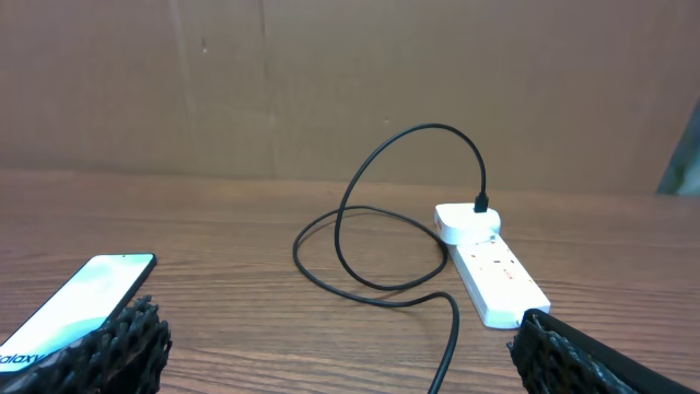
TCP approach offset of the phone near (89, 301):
197 mm
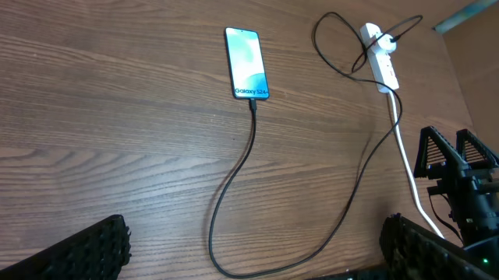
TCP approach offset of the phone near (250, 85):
416 mm
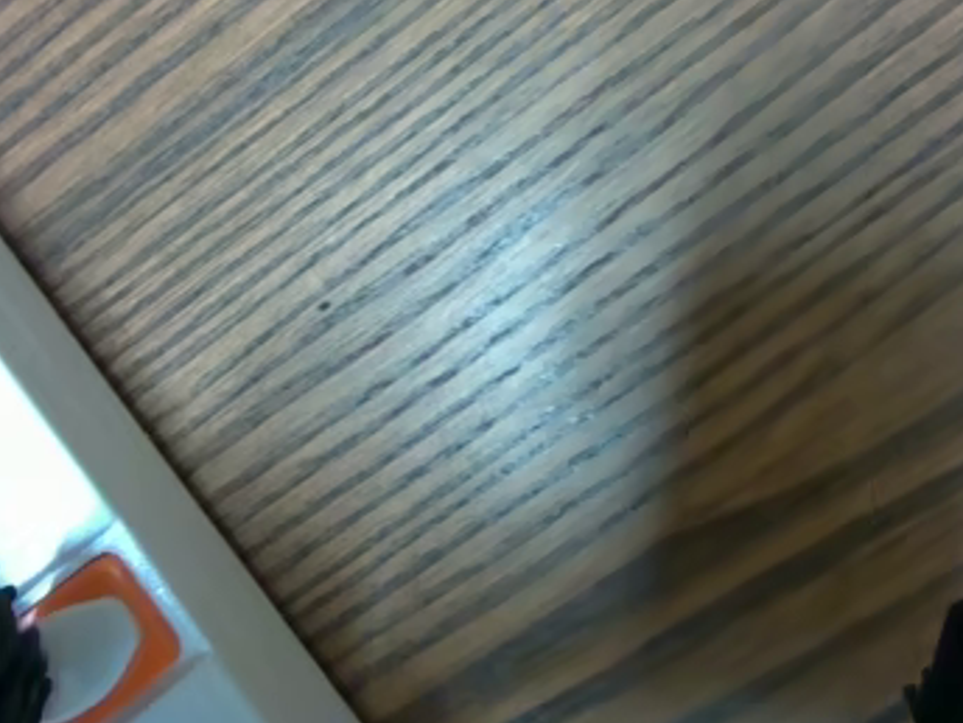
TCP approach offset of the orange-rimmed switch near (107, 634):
8 mm
